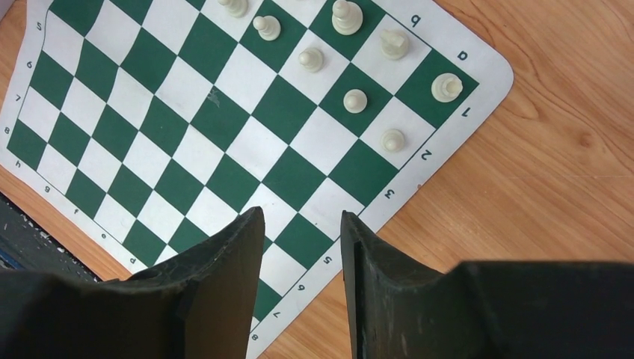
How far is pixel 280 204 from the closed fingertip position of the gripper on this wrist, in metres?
0.108

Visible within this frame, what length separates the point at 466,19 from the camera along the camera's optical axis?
19.5cm

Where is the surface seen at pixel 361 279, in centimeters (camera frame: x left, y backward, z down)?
(-1.2, -8.2, 2.6)

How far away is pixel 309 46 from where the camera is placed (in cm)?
22.1

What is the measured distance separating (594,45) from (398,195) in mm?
143

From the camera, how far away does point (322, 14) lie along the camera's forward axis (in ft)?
0.699

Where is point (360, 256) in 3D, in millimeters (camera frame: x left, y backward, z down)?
(-13, -90, 22)

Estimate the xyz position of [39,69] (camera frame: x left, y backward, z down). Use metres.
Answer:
(0.240, -0.279, -0.095)

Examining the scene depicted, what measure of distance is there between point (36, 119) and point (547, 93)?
1.353 feet

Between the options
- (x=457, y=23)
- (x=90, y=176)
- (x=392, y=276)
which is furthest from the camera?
(x=90, y=176)

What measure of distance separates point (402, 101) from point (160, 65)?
0.613ft

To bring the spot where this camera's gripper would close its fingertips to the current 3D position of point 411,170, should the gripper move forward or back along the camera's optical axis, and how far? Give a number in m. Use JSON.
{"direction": "forward", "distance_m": 0.075}

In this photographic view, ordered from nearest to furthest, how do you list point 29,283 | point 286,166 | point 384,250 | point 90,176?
1. point 29,283
2. point 384,250
3. point 286,166
4. point 90,176

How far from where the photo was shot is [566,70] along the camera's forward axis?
0.622ft

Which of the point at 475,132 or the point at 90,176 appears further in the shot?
the point at 90,176

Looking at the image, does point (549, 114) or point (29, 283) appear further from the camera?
point (549, 114)

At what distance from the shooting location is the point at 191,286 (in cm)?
6.5

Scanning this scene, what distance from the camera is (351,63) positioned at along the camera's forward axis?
8.53 inches

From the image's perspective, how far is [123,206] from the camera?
0.966 feet

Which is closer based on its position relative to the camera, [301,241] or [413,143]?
[413,143]

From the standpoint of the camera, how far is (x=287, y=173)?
9.73 inches

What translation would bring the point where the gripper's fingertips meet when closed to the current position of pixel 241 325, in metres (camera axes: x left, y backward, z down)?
(0.018, 0.044, 0.031)

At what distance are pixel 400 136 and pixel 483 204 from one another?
0.074m

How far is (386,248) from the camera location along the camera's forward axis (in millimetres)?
96

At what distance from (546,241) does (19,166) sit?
1.515 ft

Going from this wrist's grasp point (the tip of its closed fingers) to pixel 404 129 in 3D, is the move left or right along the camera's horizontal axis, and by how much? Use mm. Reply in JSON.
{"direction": "right", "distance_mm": 68}

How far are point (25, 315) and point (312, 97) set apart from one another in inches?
8.30
